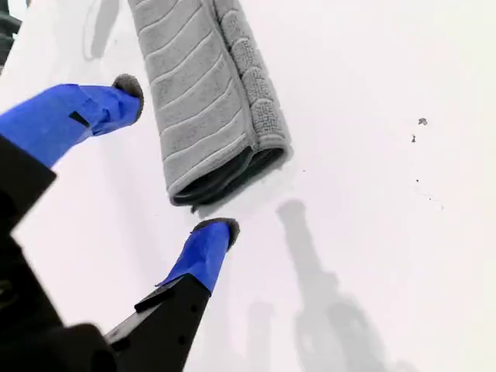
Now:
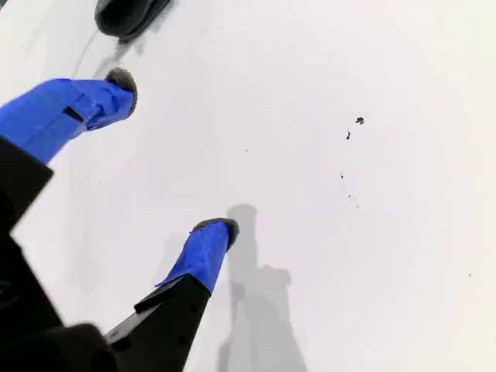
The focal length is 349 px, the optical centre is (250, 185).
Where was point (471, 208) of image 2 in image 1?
out of view
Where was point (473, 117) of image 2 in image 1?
out of view
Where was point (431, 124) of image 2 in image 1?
out of view
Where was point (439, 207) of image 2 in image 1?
out of view
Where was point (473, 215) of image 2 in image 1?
out of view
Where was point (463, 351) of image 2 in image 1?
out of view
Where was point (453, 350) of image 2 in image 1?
out of view
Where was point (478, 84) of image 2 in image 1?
out of view
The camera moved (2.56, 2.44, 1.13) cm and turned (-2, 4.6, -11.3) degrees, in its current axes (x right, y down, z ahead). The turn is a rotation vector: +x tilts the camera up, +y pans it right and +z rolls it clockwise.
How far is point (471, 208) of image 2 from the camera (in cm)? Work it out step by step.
Same point in image 1: out of view, so can't triangulate
Depth by eye ≈ 13.4 cm
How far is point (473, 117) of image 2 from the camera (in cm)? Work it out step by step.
Same point in image 1: out of view, so can't triangulate
Depth by eye ≈ 14.0 cm
